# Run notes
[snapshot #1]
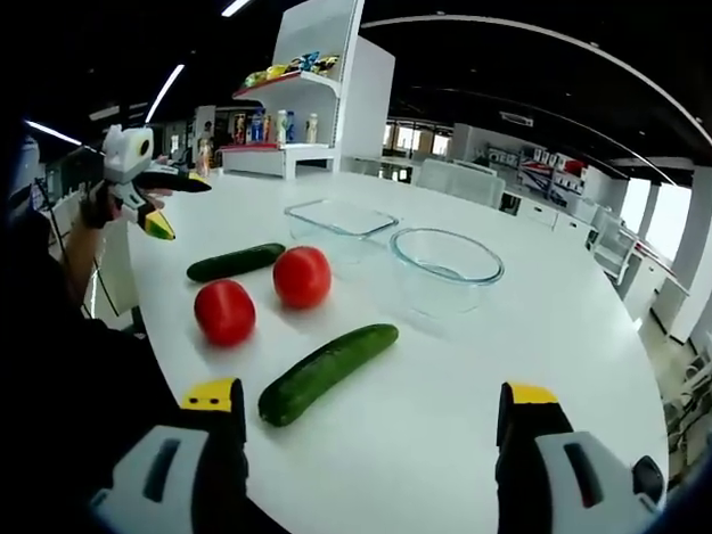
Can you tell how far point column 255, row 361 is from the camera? Point column 255, row 361 sits 21.1 cm from the camera.
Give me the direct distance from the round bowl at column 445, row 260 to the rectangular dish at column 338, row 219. The distance separating the round bowl at column 445, row 260 and the rectangular dish at column 338, row 219 is roughly 24.7 cm.
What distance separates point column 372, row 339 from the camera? From where the picture was taken, point column 372, row 339 is about 21.8 cm away.
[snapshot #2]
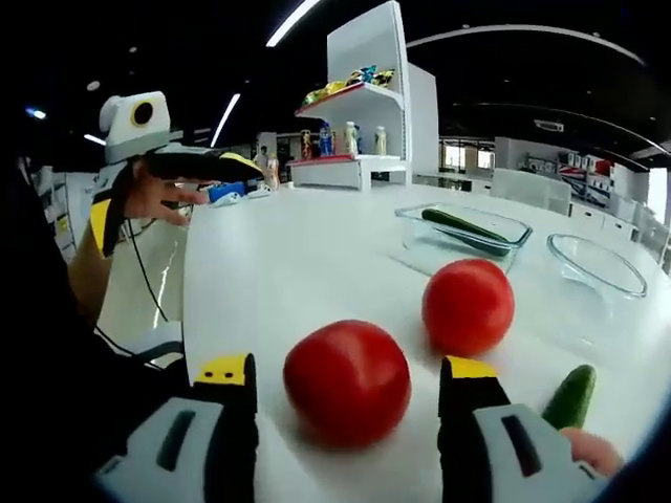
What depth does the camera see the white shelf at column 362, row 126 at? Relative to the camera, the white shelf at column 362, row 126 sits at a depth of 120.7 cm.
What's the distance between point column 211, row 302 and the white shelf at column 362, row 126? Going straight from point column 211, row 302 to the white shelf at column 362, row 126 covers 131.8 cm.
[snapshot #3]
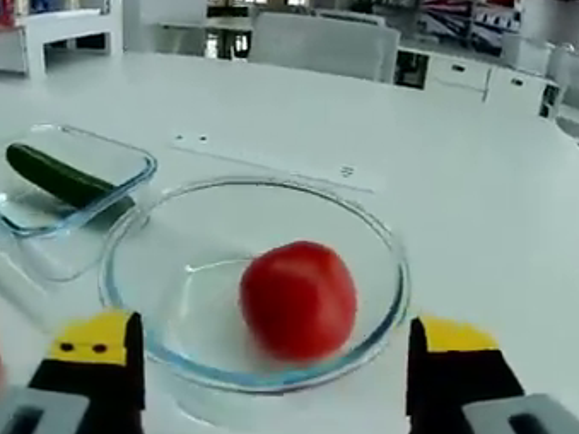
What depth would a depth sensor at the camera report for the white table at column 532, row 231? Seen from the camera, the white table at column 532, row 231 lies at a depth of 33.6 cm.
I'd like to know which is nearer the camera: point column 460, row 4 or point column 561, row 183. Point column 460, row 4 and point column 561, row 183 differ in depth, and the closer of them is point column 561, row 183.
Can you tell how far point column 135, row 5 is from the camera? The depth of point column 135, row 5 is 226.3 cm.
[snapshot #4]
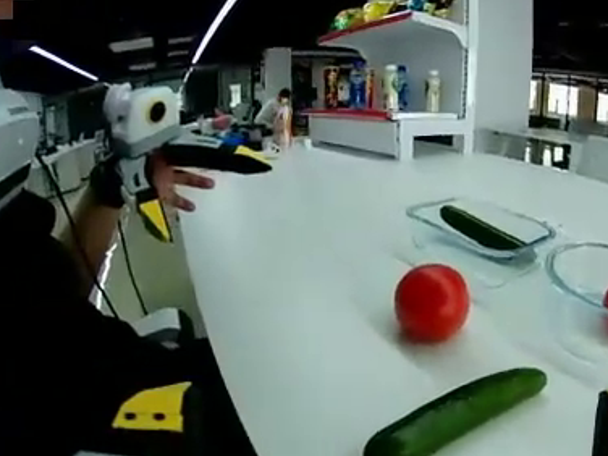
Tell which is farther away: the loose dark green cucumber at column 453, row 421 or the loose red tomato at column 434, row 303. Between the loose dark green cucumber at column 453, row 421 and the loose red tomato at column 434, row 303, the object deeper in the scene is the loose red tomato.
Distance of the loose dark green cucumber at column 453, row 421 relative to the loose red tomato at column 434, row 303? Measured point to point, the loose red tomato at column 434, row 303 and the loose dark green cucumber at column 453, row 421 are 11.6 cm apart.
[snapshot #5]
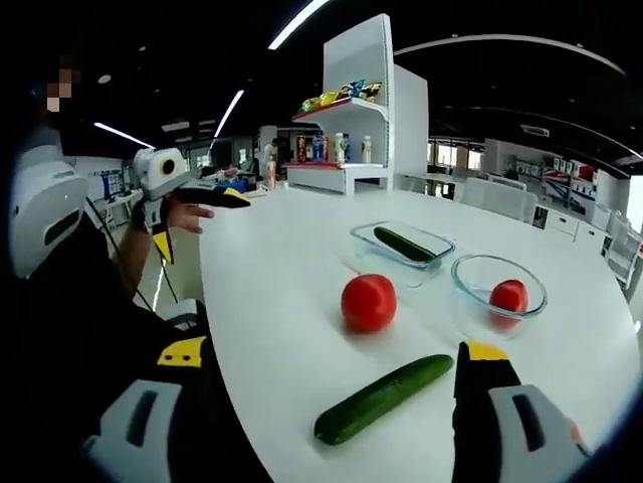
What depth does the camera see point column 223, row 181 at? In camera coordinates, point column 223, row 181 has a depth of 125.0 cm.
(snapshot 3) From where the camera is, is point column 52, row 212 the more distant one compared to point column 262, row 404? Yep.
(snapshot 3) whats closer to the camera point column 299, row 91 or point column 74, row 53 Comparing how far point column 299, row 91 and point column 74, row 53 are from the camera, the nearer is point column 299, row 91.
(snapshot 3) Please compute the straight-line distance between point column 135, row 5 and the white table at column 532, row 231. Straight-line distance, point column 135, row 5 to the white table at column 532, row 231: 292.3 cm.
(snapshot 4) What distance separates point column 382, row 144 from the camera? In camera coordinates, point column 382, row 144 has a depth of 118.7 cm.
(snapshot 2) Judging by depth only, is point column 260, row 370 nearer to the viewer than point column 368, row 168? Yep.
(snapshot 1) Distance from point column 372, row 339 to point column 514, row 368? The 3D distance between point column 514, row 368 and point column 372, row 339 comes to 17.3 cm.
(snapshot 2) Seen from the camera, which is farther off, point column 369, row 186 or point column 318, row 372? Of point column 369, row 186 and point column 318, row 372, the one farther from the camera is point column 369, row 186.
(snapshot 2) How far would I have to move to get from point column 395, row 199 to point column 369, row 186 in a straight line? In the real scene, point column 395, row 199 and point column 369, row 186 are separated by 25.9 cm, point to point.
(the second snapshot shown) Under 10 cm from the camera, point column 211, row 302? Nope.
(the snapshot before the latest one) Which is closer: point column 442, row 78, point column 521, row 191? Of point column 442, row 78 and point column 521, row 191, nearest the camera position is point column 521, row 191.
